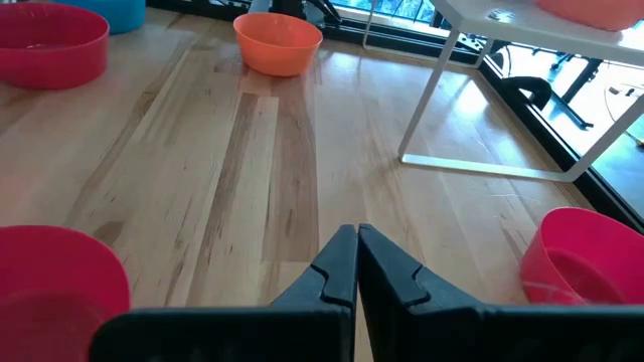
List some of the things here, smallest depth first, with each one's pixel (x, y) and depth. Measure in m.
1. pink bowl: [58, 286]; 0.191 m
2. pink bowl: [576, 255]; 0.294 m
3. pink bowl: [43, 46]; 0.370 m

